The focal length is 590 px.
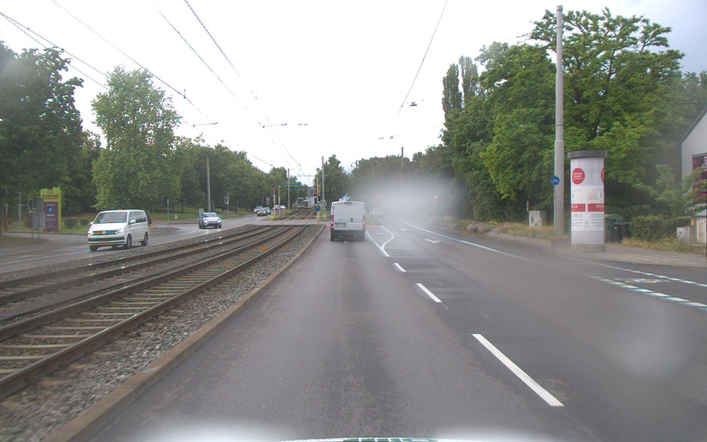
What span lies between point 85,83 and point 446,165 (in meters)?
38.1

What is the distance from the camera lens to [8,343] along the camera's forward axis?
794 cm

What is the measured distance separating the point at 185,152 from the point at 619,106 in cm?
4557

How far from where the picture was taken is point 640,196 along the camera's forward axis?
133 ft

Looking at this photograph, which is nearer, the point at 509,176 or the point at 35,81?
the point at 35,81

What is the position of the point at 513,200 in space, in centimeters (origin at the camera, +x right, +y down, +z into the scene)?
(1290, -138, 4974)

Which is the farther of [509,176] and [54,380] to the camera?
[509,176]

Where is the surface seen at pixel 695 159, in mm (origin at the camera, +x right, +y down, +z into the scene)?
(19493, -3186, 34444)

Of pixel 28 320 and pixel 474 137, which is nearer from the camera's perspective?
pixel 28 320

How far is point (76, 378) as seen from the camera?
20.3 ft

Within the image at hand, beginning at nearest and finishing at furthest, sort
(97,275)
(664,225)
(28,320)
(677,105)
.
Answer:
(28,320), (97,275), (664,225), (677,105)

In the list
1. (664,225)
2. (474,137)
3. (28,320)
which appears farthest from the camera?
(474,137)

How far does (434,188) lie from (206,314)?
56.3 metres

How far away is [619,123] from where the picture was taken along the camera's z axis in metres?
38.1

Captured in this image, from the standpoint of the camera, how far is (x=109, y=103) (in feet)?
209

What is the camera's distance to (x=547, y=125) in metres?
39.9

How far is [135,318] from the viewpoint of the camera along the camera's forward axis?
10306 mm

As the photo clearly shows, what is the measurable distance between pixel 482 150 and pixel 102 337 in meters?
45.2

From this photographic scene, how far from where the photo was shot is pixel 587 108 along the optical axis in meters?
39.7

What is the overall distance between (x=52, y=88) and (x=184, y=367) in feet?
120

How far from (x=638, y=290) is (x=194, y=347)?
10304mm

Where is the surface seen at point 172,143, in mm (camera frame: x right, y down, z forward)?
(-20456, -7676, 64927)

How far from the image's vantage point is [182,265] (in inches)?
800
